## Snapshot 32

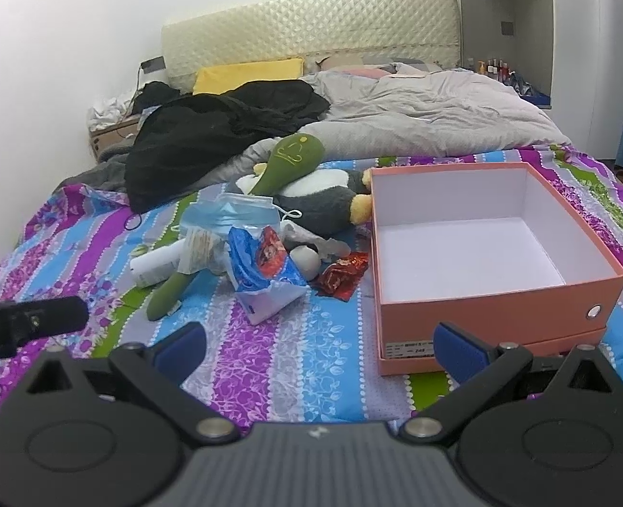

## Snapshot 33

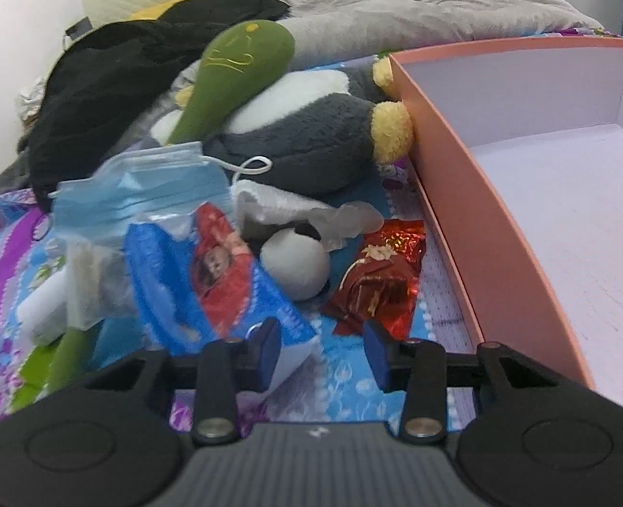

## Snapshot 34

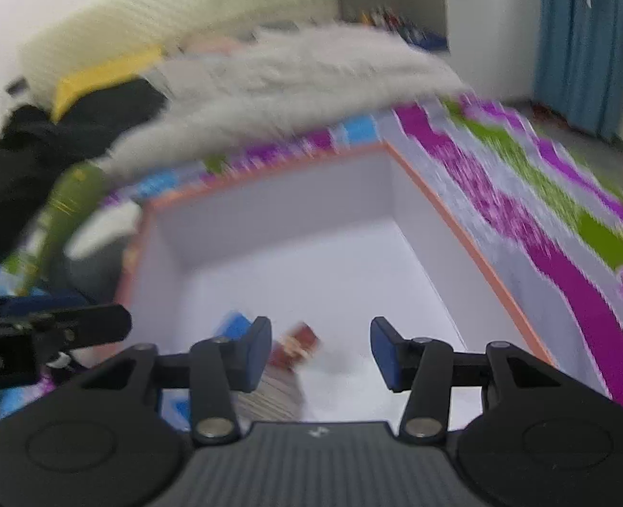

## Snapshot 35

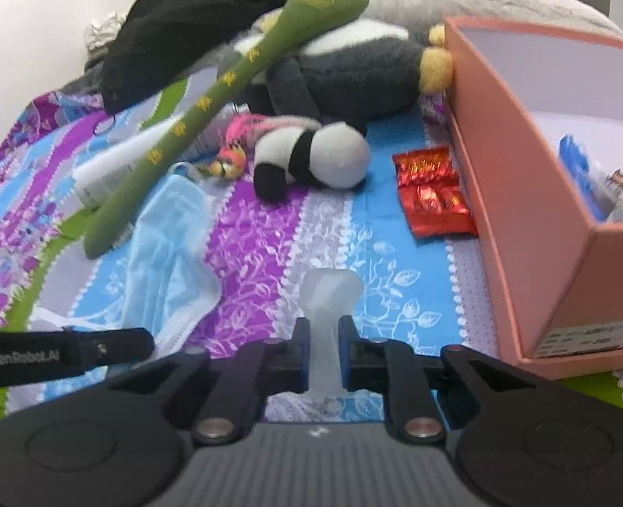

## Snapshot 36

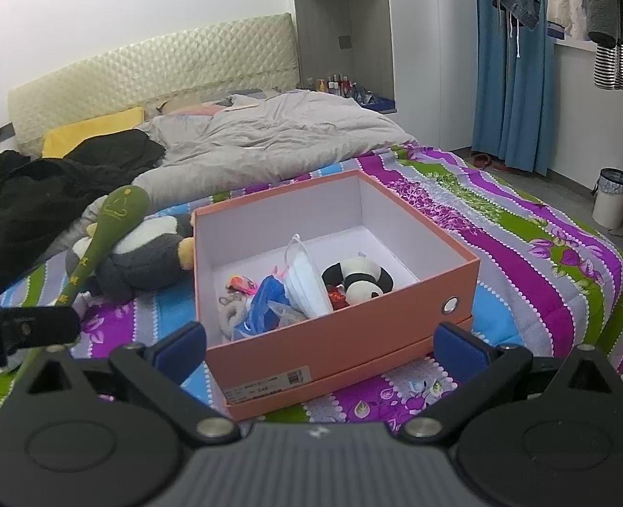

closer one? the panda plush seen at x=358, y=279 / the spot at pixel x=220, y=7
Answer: the panda plush seen at x=358, y=279
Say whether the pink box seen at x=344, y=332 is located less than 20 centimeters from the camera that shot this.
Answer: no
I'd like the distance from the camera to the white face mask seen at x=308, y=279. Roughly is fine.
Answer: 46 centimeters
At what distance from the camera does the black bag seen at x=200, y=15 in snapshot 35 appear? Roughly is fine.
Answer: 51 centimeters
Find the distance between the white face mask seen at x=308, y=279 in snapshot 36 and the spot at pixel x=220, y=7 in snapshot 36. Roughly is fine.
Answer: 203 centimeters
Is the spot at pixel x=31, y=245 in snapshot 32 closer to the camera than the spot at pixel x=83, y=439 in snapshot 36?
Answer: no
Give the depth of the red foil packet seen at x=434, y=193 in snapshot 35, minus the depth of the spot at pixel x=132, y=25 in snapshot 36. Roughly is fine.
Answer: -129 centimeters
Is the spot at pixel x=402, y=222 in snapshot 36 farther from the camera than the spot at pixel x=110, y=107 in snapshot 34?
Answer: no
